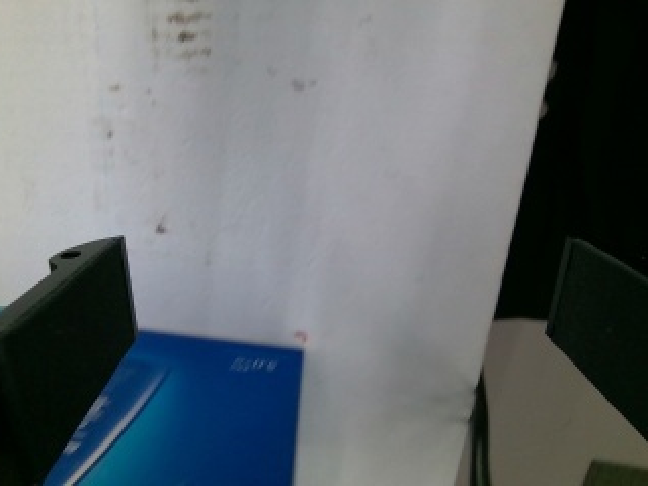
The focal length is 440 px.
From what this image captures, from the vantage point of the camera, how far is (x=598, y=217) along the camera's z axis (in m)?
0.381

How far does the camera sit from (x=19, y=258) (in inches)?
13.03

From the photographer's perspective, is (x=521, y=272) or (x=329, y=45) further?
(x=521, y=272)

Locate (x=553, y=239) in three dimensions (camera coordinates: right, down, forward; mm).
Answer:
(198, -3, 389)

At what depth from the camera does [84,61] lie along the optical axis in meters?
0.290

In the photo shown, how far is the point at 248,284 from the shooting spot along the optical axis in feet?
1.103

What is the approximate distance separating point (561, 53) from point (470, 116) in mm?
104

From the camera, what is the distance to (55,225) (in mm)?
323

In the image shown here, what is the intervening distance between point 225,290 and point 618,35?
0.346 metres

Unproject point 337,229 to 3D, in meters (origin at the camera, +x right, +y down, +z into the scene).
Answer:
(0.009, -0.010, 0.324)

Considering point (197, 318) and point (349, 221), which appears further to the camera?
point (197, 318)

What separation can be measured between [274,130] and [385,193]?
9.0 centimetres

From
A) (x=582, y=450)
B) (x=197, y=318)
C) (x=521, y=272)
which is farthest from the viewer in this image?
(x=582, y=450)

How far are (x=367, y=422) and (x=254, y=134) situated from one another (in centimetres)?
25.1

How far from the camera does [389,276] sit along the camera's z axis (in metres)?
0.334

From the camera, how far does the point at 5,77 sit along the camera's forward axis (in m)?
0.293

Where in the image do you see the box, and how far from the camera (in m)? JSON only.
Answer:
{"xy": [207, 416], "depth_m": 0.262}

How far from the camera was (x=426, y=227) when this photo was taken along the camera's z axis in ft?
1.062
